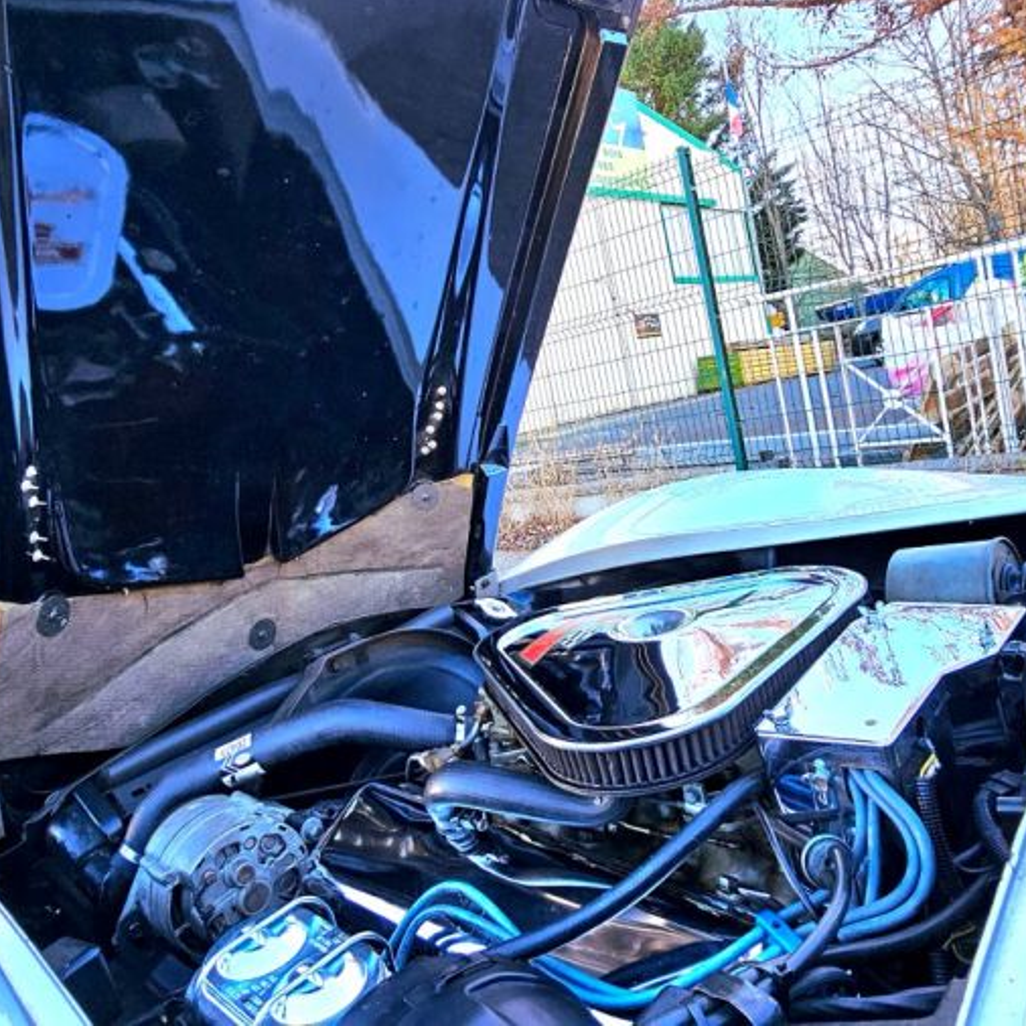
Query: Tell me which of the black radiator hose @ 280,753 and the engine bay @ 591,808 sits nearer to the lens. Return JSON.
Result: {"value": "engine bay"}
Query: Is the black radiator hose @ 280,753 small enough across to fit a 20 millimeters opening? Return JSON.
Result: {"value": false}
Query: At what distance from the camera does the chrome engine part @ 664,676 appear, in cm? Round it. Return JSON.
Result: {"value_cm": 112}
